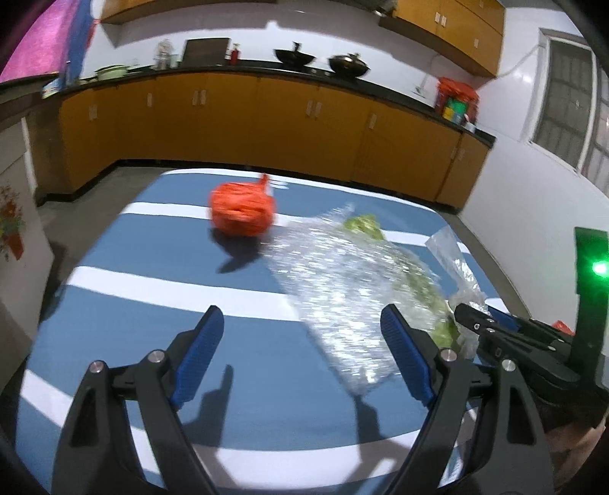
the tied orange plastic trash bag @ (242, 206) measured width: 6 cm
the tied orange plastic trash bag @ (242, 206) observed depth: 21 cm
